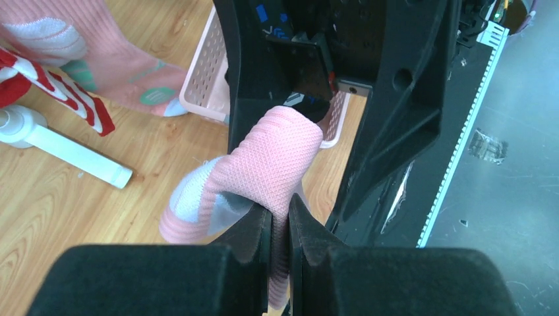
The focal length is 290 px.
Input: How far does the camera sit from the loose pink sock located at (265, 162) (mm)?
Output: 113
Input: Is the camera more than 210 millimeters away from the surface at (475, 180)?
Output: yes
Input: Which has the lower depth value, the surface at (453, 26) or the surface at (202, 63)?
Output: surface at (453, 26)
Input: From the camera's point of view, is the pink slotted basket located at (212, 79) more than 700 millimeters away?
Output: no
